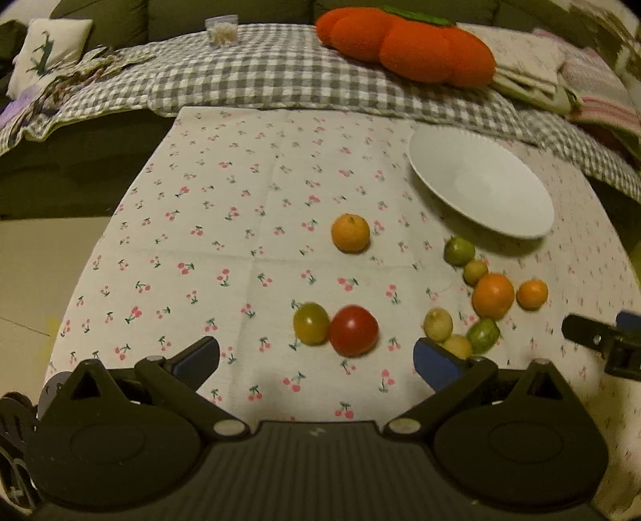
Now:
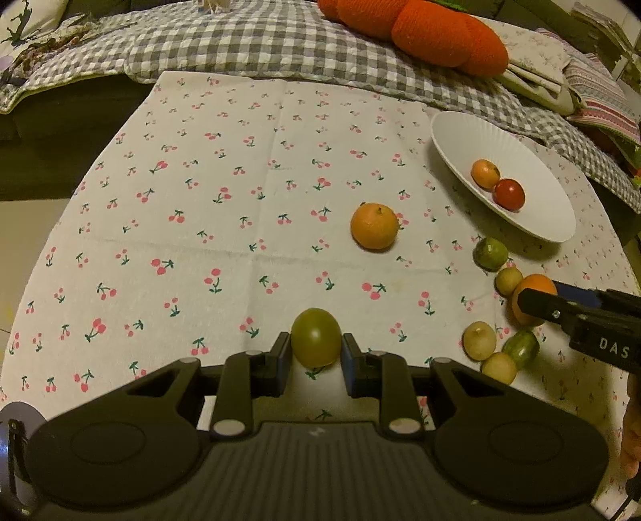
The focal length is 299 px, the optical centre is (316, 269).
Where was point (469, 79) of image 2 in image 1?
[459, 91]
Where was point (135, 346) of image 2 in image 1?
[163, 326]
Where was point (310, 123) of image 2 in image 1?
[306, 148]
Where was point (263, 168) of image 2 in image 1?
[265, 190]
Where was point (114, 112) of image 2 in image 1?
[142, 141]
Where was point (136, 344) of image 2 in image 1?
[164, 324]
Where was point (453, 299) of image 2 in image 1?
[418, 291]
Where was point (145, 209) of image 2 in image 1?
[172, 226]
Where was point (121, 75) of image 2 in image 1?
[146, 110]
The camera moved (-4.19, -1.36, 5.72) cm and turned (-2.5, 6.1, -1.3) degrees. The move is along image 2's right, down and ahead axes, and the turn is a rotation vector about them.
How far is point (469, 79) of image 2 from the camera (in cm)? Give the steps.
Same point in image 1: (459, 91)
Lens distortion: too large to triangulate
Depth by eye ≈ 39.9 cm
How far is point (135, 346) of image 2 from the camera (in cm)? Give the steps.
Same point in image 1: (163, 326)
Lens distortion: too large to triangulate
Depth by eye ≈ 15.9 cm
